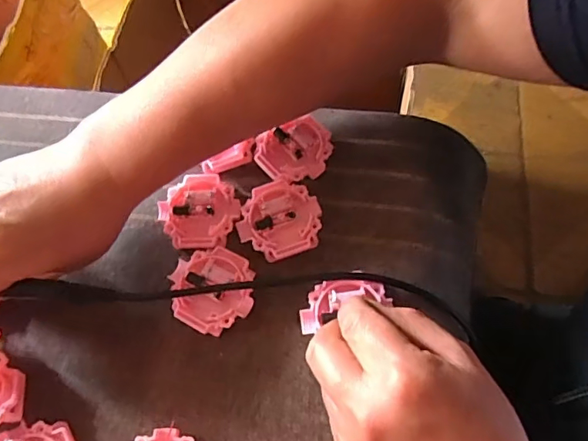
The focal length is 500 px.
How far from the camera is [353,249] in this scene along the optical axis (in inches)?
13.09

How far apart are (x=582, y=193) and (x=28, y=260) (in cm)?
110.1

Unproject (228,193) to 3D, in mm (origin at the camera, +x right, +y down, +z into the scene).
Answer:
(-45, -18, 340)

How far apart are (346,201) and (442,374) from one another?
0.473ft

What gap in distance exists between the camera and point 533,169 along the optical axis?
1091mm

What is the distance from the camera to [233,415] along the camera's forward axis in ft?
0.97

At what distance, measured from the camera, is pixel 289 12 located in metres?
0.26

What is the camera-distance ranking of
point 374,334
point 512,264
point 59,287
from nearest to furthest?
point 374,334
point 59,287
point 512,264

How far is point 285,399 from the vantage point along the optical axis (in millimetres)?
298

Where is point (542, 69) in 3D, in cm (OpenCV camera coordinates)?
(13.4, -8.1, 27.2)

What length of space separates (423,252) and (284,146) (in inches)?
4.68

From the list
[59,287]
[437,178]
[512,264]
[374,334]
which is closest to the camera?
[374,334]

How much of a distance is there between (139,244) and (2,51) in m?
0.47

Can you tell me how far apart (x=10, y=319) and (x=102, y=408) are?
8.9 cm

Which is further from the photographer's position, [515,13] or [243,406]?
[243,406]

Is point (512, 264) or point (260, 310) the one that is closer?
point (260, 310)

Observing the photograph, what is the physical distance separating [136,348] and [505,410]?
0.21 metres

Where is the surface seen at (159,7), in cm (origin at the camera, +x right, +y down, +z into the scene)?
(-22.0, -34.7, 80.8)

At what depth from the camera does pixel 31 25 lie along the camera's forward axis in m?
0.70

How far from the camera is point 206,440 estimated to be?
29.1 centimetres

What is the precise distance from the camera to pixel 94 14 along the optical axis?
1.30m

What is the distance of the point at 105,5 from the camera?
129.8cm
